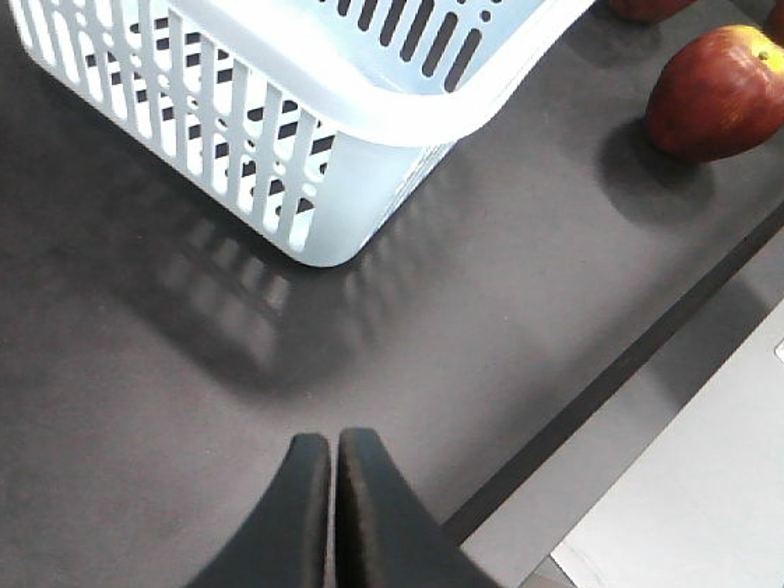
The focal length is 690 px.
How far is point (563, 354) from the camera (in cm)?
36.9
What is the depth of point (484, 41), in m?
0.371
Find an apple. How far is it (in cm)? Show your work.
Location: (728, 91)
Opposite edges: (677, 53), (764, 140)
Apparent size = sqrt((764 - 677)**2 + (140 - 53)**2) = 123 px
Actual size ~ 7.0 cm
Depth = focal length * actual size / apparent size = 690 * 7.0 / 123 = 39.3 cm
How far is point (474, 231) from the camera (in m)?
0.393
